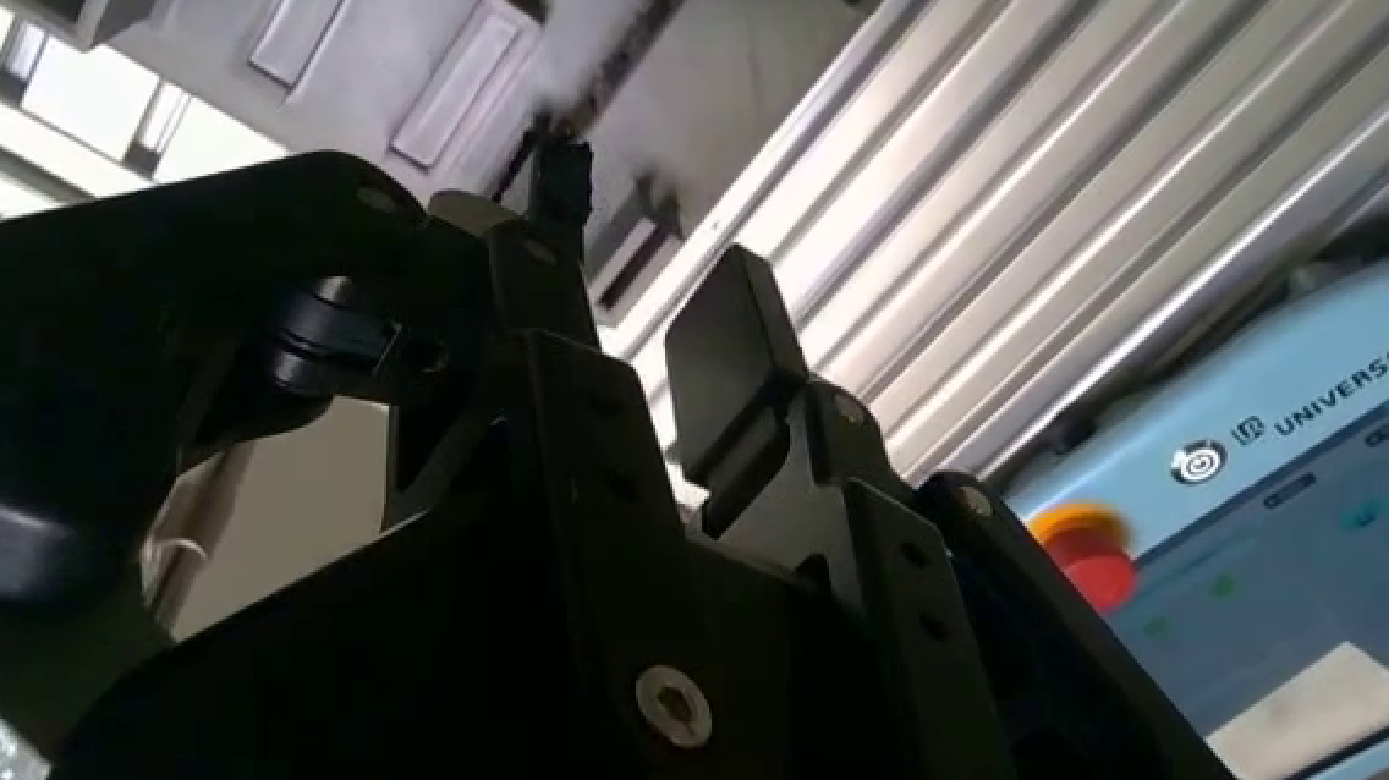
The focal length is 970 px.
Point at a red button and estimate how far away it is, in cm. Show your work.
Location: (1086, 551)
Endpoints: (1070, 529), (1129, 598)
Apparent span = sqrt((1129 - 1070)^2 + (598 - 529)^2) = 91 px
Real span ≈ 2.8 cm
Distance from the camera = focal length * real span / apparent span = 970 * 2.8 / 91 = 29.8 cm
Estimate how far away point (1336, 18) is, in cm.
27.2
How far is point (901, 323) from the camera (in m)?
0.32
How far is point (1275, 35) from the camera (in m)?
0.27
